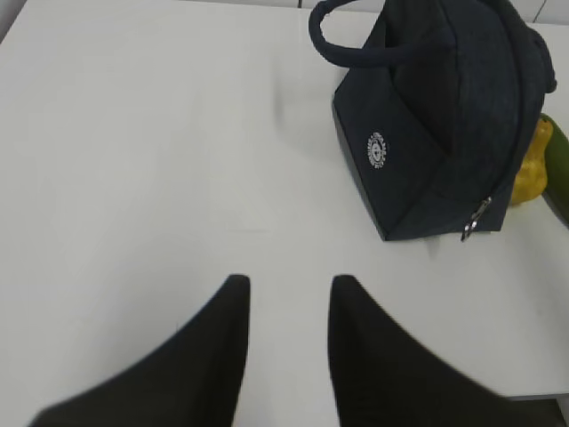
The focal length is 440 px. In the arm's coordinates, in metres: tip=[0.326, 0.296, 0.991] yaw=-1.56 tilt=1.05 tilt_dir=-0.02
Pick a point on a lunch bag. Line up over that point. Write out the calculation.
Lunch bag: at (436, 133)
Going straight down, the gripper lands: below the image
Error right in the image: about 0.116 m
Error up in the image: about 0.195 m
Image right, in the arm's axes = (cos(yaw), sin(yaw)) = (cos(-1.56), sin(-1.56)) = (0.011, -1.000)
Image up, in the arm's axes = (-sin(yaw), cos(yaw)) = (1.000, 0.011)
Move = error right * image right + error up * image up = 0.116 * (0.011, -1.000) + 0.195 * (1.000, 0.011) = (0.196, -0.114) m
Goal = tip + move = (0.326, 0.296) + (0.196, -0.114) = (0.522, 0.182) m
Distance to move = sqrt(0.196^2 + (-0.114)^2) = 0.227 m
Lined up before the move (within 0.02 m)? 0.227 >= 0.02, so no
